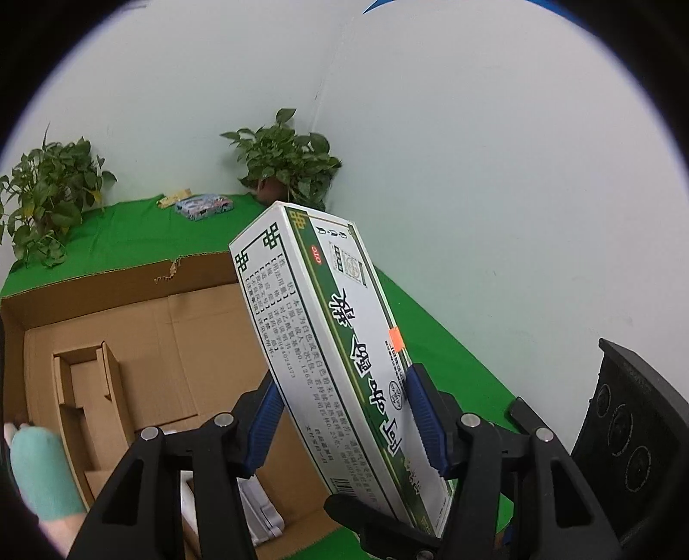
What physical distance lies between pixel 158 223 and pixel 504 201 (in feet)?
3.06

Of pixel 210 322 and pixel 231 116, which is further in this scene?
pixel 231 116

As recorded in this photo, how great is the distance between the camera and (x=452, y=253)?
601mm

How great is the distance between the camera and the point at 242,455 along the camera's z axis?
64mm

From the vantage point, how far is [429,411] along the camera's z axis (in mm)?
85

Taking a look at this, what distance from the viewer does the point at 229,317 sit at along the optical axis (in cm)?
33.1

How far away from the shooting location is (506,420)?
1.416ft

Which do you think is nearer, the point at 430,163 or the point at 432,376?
the point at 432,376

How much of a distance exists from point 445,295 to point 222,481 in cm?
65.7

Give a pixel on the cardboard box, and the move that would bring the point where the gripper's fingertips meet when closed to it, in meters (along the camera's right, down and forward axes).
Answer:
(185, 327), offset (-0.204, 0.003, 0.162)

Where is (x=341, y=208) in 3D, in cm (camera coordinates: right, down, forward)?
(-1.7, -31.5, 90.4)

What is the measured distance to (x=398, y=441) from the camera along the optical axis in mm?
92

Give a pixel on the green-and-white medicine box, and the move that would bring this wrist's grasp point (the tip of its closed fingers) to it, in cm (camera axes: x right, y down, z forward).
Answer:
(327,340), offset (-0.6, -2.1, -4.5)

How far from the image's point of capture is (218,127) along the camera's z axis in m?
0.74

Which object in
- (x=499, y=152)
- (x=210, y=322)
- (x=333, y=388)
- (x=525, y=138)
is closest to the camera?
(x=333, y=388)

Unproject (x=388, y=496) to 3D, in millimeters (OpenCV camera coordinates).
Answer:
(16, 75, 78)

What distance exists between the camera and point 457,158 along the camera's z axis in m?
0.53

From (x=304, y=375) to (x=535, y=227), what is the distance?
552mm

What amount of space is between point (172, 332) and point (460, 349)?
58.2 cm
